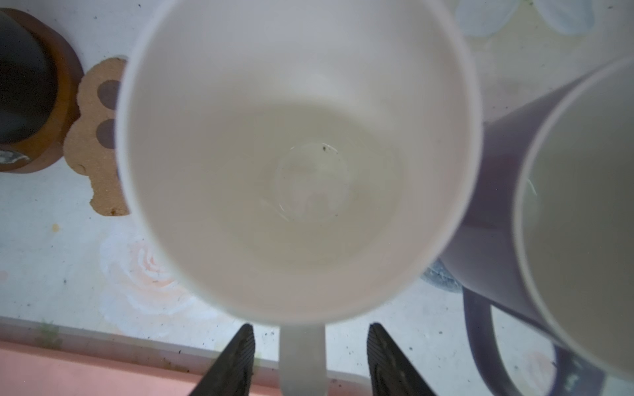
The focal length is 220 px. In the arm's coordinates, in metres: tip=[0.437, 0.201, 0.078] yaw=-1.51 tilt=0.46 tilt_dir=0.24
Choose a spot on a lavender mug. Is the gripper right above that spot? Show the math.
Lavender mug: pixel (490, 205)
Going straight down, the gripper lands at: (316, 283)
Error right in the picture: about 0.061 m
Error up in the picture: about 0.051 m
Picture right, in the arm's axes = (cos(yaw), sin(yaw)) = (cos(-1.51), sin(-1.51)) = (0.061, -0.998)
Picture up, in the arm's axes = (-sin(yaw), cos(yaw)) = (0.998, 0.061)
Move = error right * picture right + error up * picture up = 0.061 * (0.061, -0.998) + 0.051 * (0.998, 0.061) = (0.055, -0.058) m
New position = tip + move = (0.437, 0.201) + (0.055, -0.058) = (0.492, 0.143) m
Distance to move = sqrt(0.055^2 + (-0.058)^2) = 0.080 m
Lined up (within 0.02 m)? 0.080 >= 0.02, so no
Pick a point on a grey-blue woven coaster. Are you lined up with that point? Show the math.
Grey-blue woven coaster: pixel (441, 277)
Going straight down, the gripper lands at: (316, 283)
Error right in the picture: about 0.085 m
Error up in the picture: about 0.007 m
Picture right, in the arm's axes = (cos(yaw), sin(yaw)) = (cos(-1.51), sin(-1.51)) = (0.061, -0.998)
Picture up, in the arm's axes = (-sin(yaw), cos(yaw)) = (0.998, 0.061)
Move = error right * picture right + error up * picture up = 0.085 * (0.061, -0.998) + 0.007 * (0.998, 0.061) = (0.012, -0.084) m
New position = tip + move = (0.437, 0.201) + (0.012, -0.084) = (0.449, 0.117) m
Distance to move = sqrt(0.012^2 + (-0.084)^2) = 0.085 m
Lined up (within 0.02 m)? 0.085 >= 0.02, so no
